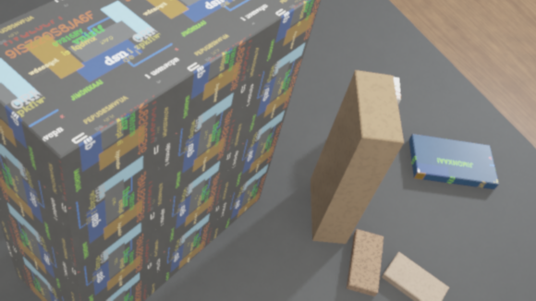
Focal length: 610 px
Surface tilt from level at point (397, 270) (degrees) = 0
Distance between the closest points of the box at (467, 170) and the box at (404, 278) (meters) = 0.09
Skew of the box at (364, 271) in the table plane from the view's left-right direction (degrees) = 78
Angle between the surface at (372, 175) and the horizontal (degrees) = 90
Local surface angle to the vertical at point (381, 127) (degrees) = 90
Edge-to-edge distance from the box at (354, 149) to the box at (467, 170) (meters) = 0.08
